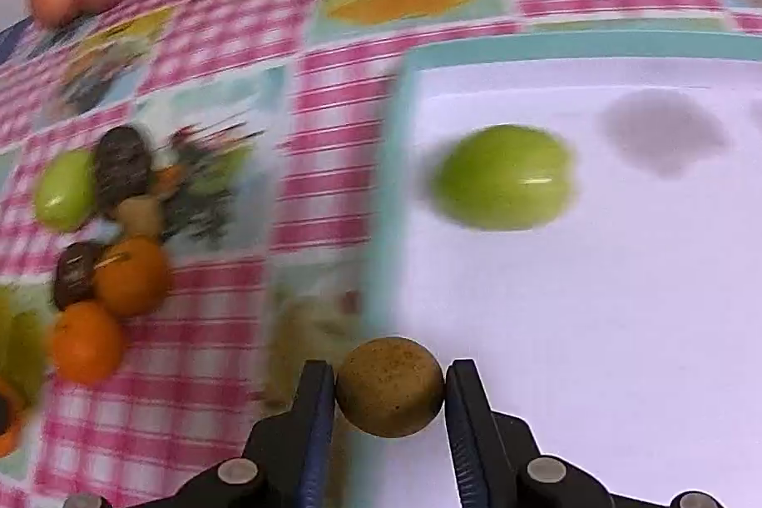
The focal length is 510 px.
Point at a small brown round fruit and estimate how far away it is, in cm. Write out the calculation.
Pixel: (388, 384)
Opposite edges: (389, 337), (389, 437)
Size in the image = 437 - 337 = 100 px
Real size ≈ 2.4 cm
Distance = focal length * real size / size in the image = 510 * 2.4 / 100 = 12.2 cm
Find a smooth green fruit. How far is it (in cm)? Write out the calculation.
Pixel: (503, 177)
Opposite edges: (434, 177), (571, 177)
Size in the image = 571 - 434 = 137 px
Real size ≈ 4.9 cm
Distance = focal length * real size / size in the image = 510 * 4.9 / 137 = 18.2 cm
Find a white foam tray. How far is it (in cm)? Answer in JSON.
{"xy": [693, 327], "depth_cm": 15.4}
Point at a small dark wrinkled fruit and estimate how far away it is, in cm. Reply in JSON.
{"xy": [120, 151], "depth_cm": 24.4}
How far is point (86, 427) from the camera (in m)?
0.198
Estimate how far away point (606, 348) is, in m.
0.160
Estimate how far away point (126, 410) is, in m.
0.198
